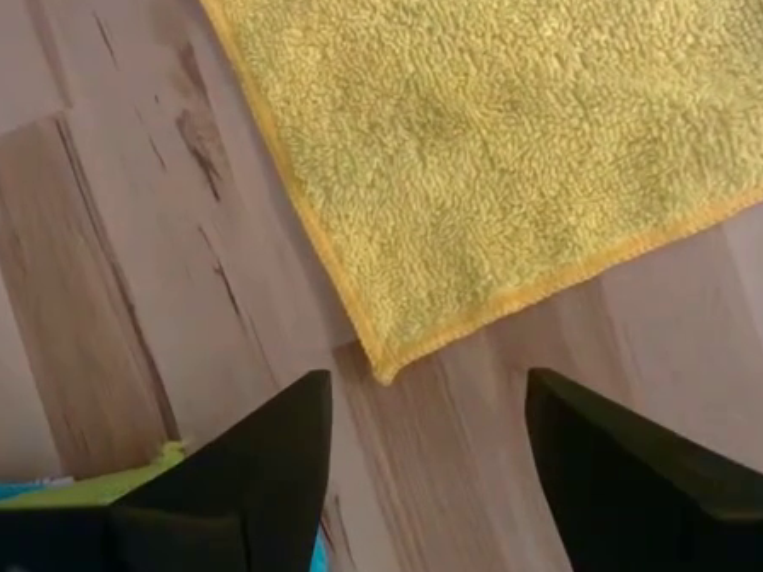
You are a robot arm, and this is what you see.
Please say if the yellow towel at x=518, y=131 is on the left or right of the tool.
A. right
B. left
A
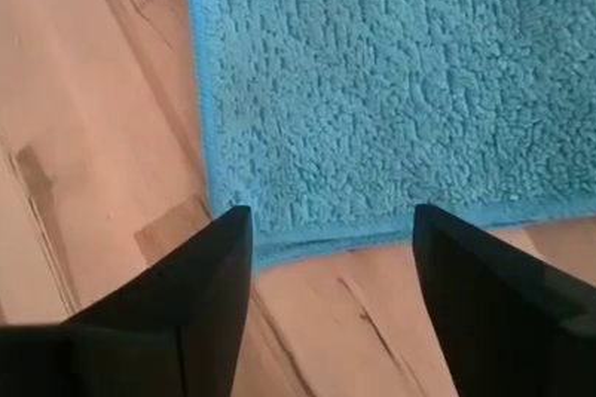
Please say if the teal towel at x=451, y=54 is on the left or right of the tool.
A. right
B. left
A
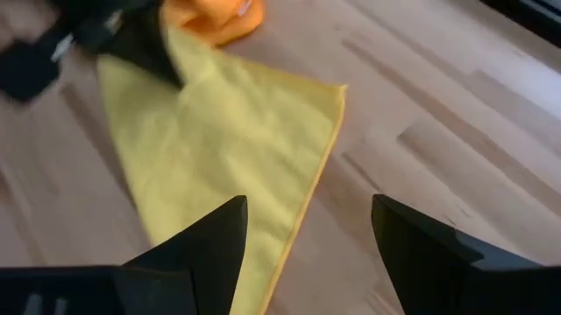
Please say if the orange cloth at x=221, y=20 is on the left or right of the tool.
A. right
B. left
B
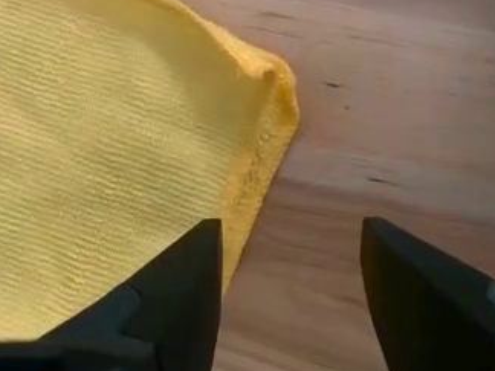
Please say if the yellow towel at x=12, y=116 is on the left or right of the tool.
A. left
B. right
A
